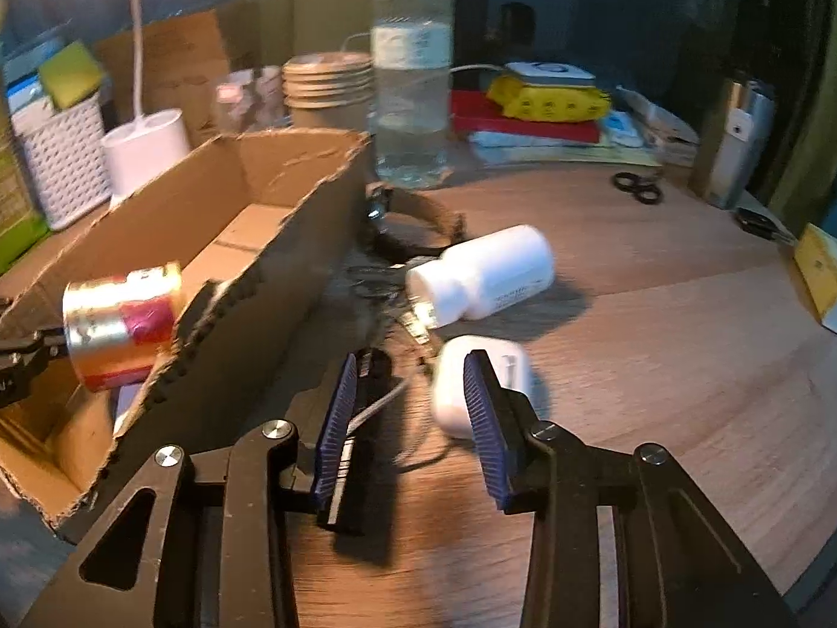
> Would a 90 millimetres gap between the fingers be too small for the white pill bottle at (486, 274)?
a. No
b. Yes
a
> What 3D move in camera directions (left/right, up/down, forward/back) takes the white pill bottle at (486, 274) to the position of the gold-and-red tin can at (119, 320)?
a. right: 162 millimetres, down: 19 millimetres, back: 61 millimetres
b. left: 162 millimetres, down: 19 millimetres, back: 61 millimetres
b
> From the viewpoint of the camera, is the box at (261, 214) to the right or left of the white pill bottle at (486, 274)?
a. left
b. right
a
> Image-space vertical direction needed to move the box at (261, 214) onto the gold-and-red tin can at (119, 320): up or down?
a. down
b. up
a
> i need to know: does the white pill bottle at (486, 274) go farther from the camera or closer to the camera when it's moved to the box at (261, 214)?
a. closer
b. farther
b
